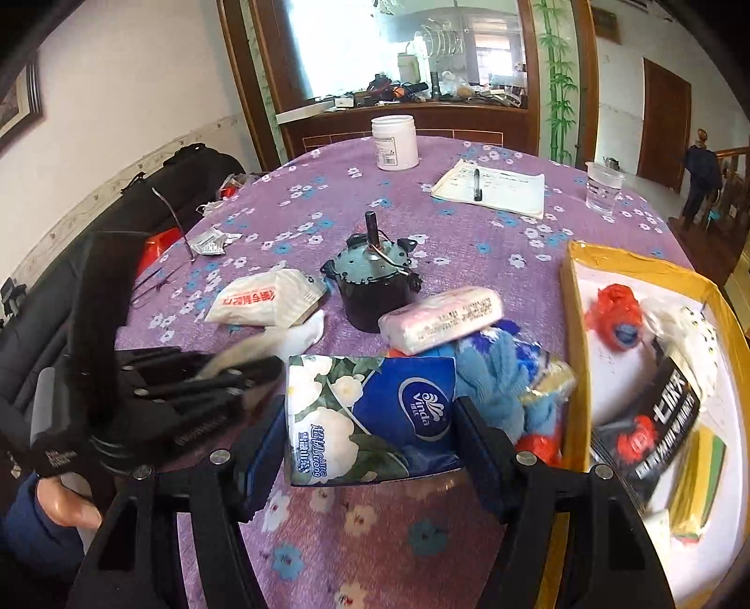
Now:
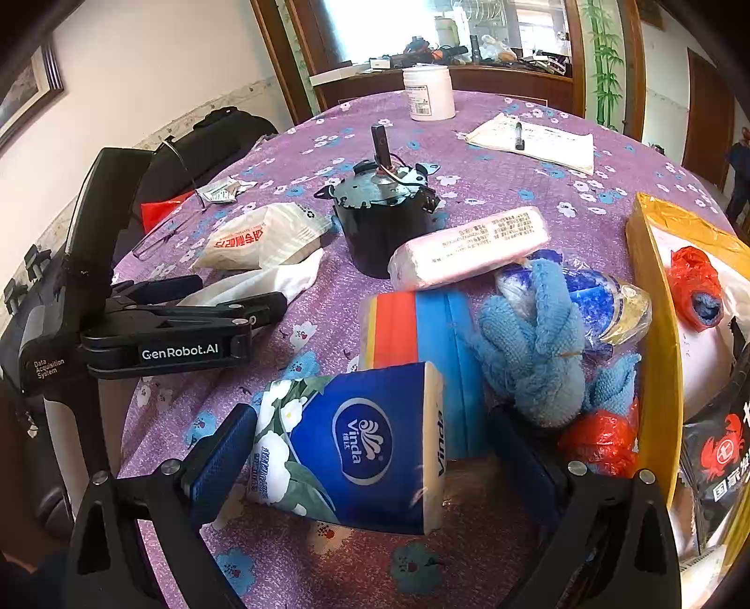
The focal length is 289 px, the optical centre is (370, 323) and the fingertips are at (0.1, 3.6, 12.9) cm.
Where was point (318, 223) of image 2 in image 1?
[317, 287]
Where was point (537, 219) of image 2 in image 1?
[495, 300]
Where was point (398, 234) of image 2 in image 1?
[387, 299]
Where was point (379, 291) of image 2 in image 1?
[373, 343]
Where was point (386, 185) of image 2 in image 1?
[376, 261]
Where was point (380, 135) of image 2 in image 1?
[371, 220]
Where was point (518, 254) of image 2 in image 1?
[481, 327]
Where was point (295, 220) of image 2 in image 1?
[299, 285]
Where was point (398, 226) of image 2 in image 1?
[387, 295]
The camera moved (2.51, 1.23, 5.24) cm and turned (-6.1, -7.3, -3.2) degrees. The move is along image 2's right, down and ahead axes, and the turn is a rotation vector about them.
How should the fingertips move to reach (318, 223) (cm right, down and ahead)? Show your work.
In image 1: (317, 287)
Lens distortion: small
With the camera's turn undone = (317, 287) rotated by (6.1, 7.3, 3.2) degrees = (357, 254)
Shift in x = 357 - 318 = 39 px
Pixels from centre = 357 - 370 = -13 px
Depth = (focal length × move right - pixels from centre × move ahead) / shift = (289 × 2.51 - (-13) × 5.24) / 39 = (725.39 - (-68.12)) / 39 = 793.51 / 39 = 20.3 cm
Right of the camera ≈ -3.9 cm
Down from the camera ≈ -7.4 cm
From the fingertips = (right, down, depth) - fingertips = (-3.9, -7.4, 20.3) - (0.1, 3.6, 12.9) = (-4.0, -11.0, 7.4) cm
Between the fingers? no
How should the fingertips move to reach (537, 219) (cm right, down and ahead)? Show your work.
In image 1: (495, 300)
Lens distortion: too large to triangulate
Depth ≈ 12.1 cm
Right of the camera ≈ 8.4 cm
Down from the camera ≈ -5.3 cm
From the fingertips = (right, down, depth) - fingertips = (8.4, -5.3, 12.1) - (0.1, 3.6, 12.9) = (8.3, -8.9, -0.8) cm
Between the fingers? no
